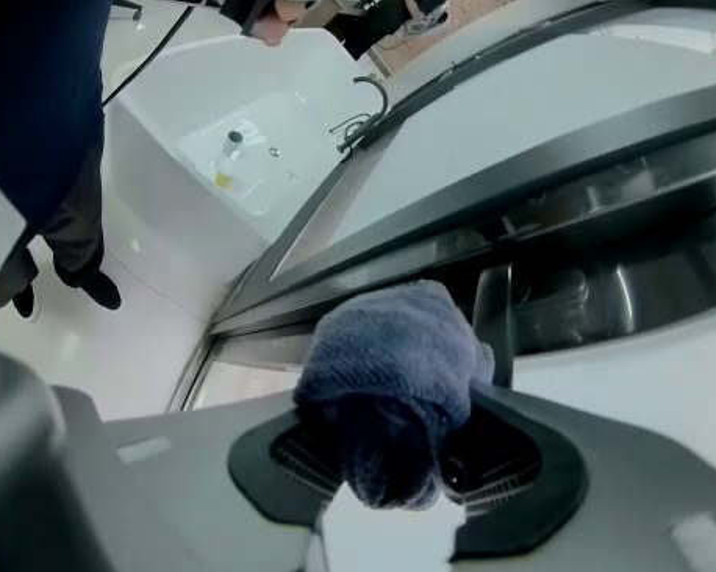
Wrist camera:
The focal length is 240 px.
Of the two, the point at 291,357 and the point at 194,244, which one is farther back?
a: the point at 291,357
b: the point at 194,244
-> b: the point at 194,244
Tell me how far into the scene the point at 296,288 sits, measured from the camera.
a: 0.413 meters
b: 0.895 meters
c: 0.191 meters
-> a: 0.413 meters
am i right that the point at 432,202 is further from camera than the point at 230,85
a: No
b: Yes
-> a: No
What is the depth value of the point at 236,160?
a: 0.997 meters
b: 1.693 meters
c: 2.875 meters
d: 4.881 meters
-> a: 0.997 meters
